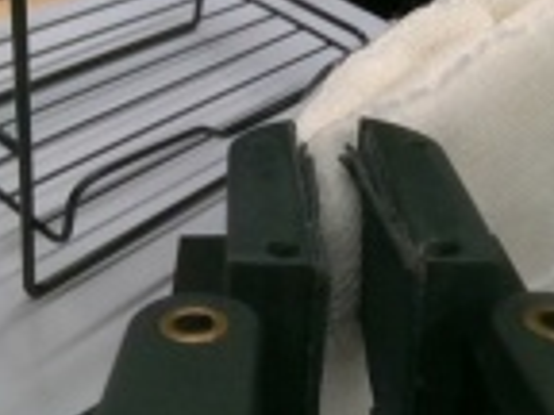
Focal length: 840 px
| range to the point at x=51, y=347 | 27.7 centimeters. |
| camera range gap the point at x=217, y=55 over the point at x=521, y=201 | 30.1 centimeters. |
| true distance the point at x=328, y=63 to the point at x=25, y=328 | 24.2 centimeters. |
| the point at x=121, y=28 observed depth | 45.2 centimeters. |
